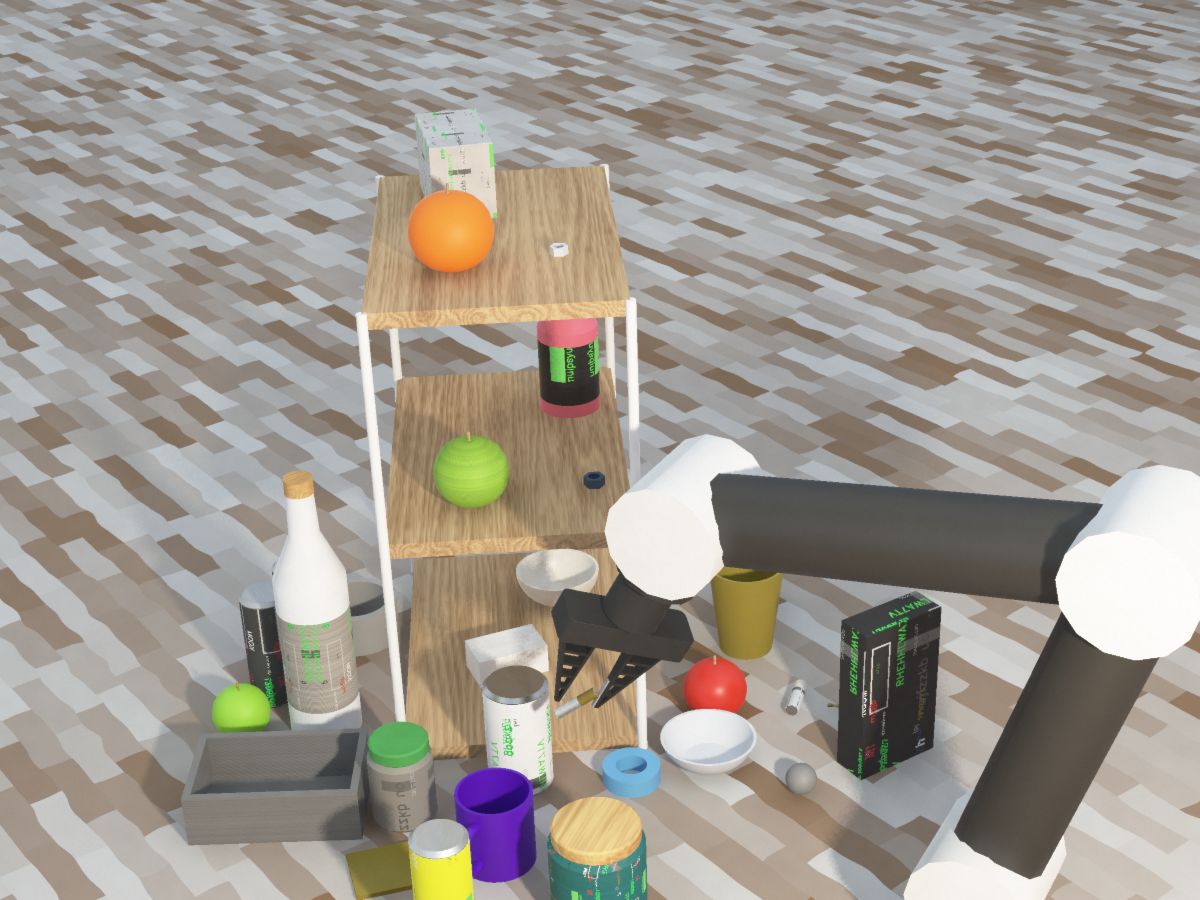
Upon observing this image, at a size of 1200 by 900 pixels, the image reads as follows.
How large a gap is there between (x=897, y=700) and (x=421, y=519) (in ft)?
1.68

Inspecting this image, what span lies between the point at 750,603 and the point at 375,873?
1.711 ft

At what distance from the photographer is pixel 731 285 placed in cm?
308.1

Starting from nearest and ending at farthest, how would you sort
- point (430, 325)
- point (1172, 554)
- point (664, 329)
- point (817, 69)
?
point (1172, 554) < point (430, 325) < point (664, 329) < point (817, 69)

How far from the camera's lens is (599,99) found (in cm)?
405.6

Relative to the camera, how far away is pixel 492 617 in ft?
7.08

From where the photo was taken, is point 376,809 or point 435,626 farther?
point 435,626

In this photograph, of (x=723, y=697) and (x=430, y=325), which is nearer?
(x=430, y=325)

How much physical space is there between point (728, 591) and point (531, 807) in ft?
1.30

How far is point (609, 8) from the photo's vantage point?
4.77 m

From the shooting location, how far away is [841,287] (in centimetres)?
305.8

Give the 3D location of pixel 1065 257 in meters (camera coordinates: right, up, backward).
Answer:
(0.785, 0.325, -3.144)

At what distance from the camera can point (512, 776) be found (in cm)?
179.5

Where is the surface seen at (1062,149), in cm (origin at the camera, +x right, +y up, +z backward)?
(90.6, 58.9, -365.2)

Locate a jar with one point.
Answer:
(401, 776)

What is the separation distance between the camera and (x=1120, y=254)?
10.330 ft

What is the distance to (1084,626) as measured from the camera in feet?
4.56

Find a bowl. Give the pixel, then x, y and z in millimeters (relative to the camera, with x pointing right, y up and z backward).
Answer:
(708, 740), at (114, -304, -1951)

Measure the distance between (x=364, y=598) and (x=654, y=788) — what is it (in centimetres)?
47.9
